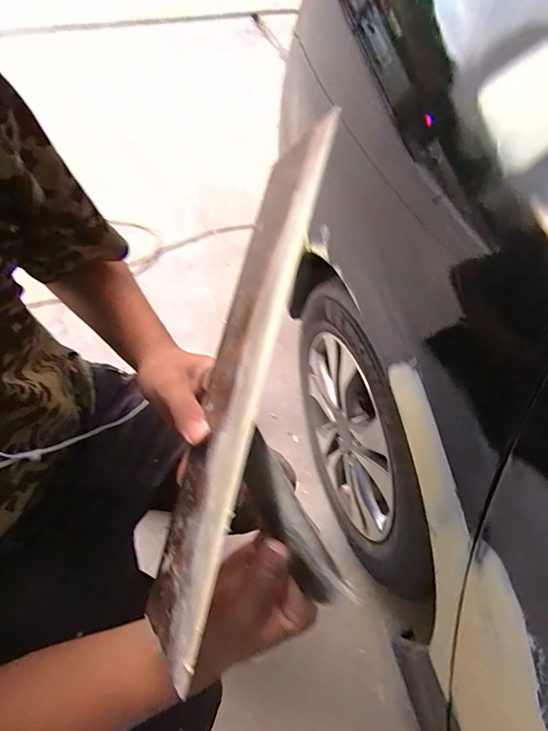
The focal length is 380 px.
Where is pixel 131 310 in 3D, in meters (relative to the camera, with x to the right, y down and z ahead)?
(-0.141, -0.054, 0.380)

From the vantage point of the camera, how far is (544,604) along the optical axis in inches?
12.02

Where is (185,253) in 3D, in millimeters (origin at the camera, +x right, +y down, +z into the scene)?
(-333, -421, 1440)

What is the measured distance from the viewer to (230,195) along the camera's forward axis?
159.6 centimetres

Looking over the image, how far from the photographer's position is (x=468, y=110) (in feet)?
1.144

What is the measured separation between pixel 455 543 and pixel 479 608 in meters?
0.062

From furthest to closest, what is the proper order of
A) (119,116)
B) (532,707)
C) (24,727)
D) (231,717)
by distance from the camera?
(119,116), (231,717), (532,707), (24,727)

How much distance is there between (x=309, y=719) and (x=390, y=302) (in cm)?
93.2

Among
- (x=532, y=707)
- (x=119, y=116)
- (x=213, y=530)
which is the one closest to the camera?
(x=213, y=530)

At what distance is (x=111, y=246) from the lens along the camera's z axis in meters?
0.380

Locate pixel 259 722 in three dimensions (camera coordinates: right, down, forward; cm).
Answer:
(-3.1, 76.8, 82.6)

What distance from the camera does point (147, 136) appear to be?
164.3 centimetres

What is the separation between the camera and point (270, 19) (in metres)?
2.063

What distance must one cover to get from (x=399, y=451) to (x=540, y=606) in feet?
0.880

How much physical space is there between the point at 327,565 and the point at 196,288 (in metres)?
1.284

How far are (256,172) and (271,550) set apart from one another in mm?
1574

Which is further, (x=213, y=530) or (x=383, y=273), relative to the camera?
(x=383, y=273)

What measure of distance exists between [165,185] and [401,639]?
174.2cm

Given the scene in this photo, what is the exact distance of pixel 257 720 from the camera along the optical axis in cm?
82.8

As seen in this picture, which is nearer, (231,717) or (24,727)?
(24,727)

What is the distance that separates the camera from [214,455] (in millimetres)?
257

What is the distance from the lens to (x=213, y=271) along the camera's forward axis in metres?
1.416

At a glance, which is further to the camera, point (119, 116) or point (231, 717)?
point (119, 116)
